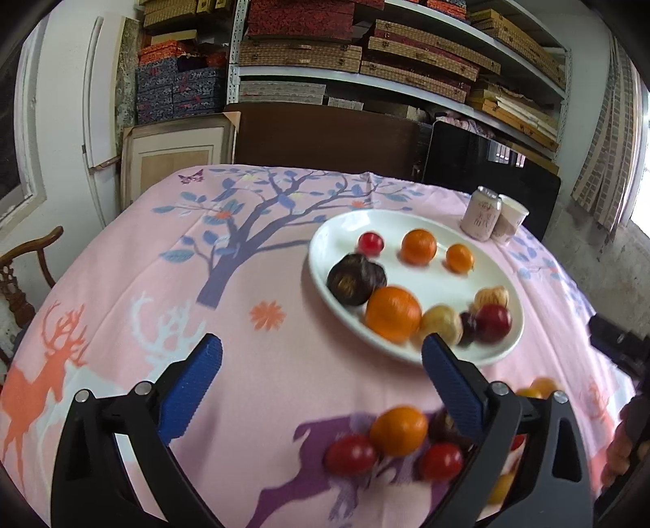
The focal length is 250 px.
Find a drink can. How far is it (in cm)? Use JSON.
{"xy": [480, 213], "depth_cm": 37.7}
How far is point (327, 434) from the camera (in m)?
0.143
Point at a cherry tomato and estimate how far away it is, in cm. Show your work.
Pixel: (371, 243)
Endpoints: (359, 237), (381, 251)
Size in pixels = √((381 − 359)² + (251 − 237)²) = 26 px
Real size ≈ 3.0 cm
Distance from the camera = focal length × real size / size in pixels = 250 × 3.0 / 26 = 28.8 cm
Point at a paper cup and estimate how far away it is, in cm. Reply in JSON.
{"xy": [511, 217], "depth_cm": 36.6}
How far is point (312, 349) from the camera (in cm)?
19.7
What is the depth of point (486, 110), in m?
0.827
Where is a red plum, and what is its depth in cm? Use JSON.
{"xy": [492, 323], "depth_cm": 19.1}
